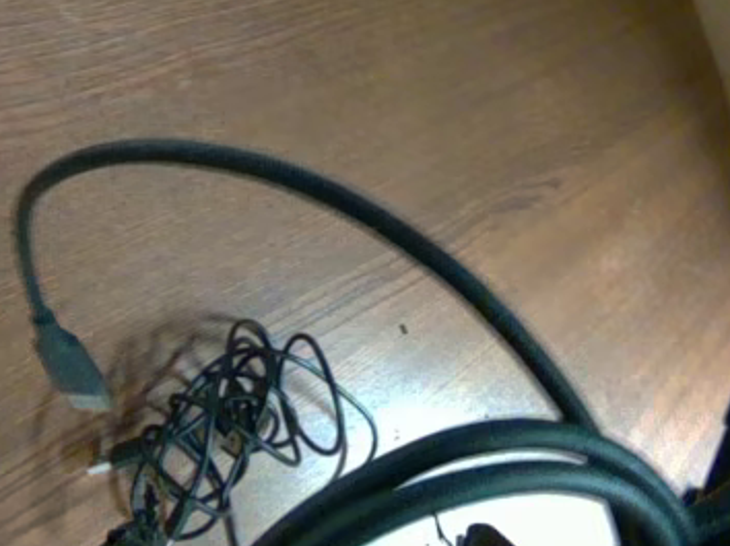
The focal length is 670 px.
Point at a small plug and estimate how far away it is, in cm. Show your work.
Position in the image: (73, 371)
Edges: (39, 322), (99, 411)
Apparent size = sqrt((99 - 39)^2 + (411 - 322)^2) = 107 px
Physical size ≈ 5.0 cm
Distance = focal length * physical size / apparent size = 670 * 5.0 / 107 = 31.3 cm
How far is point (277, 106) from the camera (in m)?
0.41
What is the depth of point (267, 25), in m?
0.41
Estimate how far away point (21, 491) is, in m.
0.30
